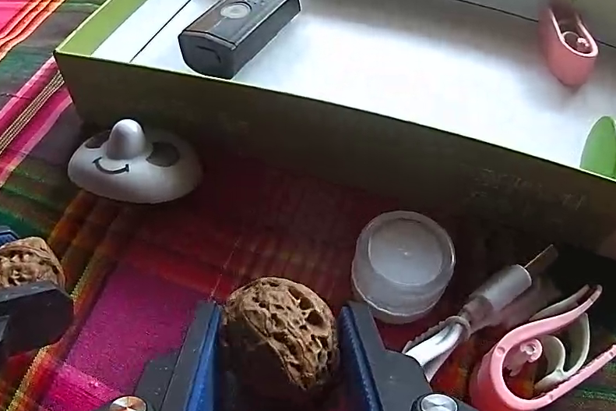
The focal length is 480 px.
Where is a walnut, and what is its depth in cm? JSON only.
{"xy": [281, 349], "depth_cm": 10.0}
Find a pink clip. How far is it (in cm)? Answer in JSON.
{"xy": [567, 44], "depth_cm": 18.8}
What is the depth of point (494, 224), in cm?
14.3
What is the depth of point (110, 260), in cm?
14.4
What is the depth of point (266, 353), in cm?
10.1
